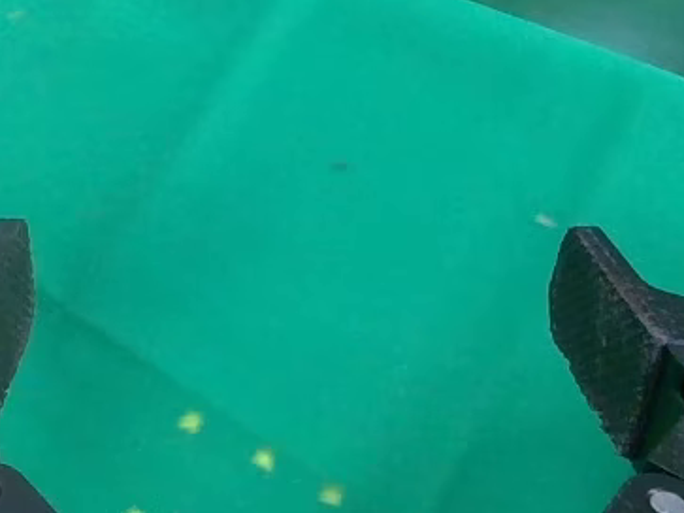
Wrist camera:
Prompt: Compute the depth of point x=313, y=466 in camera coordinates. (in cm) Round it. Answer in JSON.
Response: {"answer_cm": 55}

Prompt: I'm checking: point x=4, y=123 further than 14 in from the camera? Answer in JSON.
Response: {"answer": true}

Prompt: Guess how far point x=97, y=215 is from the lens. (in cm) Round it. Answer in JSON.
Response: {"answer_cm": 65}

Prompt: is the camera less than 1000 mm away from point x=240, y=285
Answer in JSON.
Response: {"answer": true}

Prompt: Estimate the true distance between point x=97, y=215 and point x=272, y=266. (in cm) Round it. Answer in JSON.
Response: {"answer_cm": 16}

